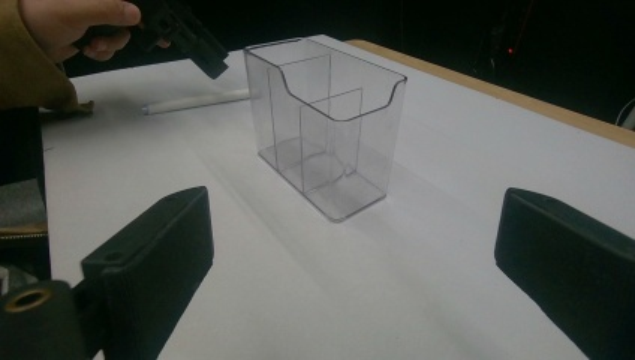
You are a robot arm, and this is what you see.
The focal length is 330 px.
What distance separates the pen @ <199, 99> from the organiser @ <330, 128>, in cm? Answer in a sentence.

The 3D distance between the pen @ <199, 99> and the organiser @ <330, 128> comes to 26.5 cm.

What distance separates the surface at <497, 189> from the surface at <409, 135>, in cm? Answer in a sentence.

The 3D distance between the surface at <497, 189> and the surface at <409, 135> comes to 11.0 cm.

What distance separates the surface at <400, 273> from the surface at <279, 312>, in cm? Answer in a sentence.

The 3D distance between the surface at <400, 273> and the surface at <279, 312> comes to 8.2 cm.

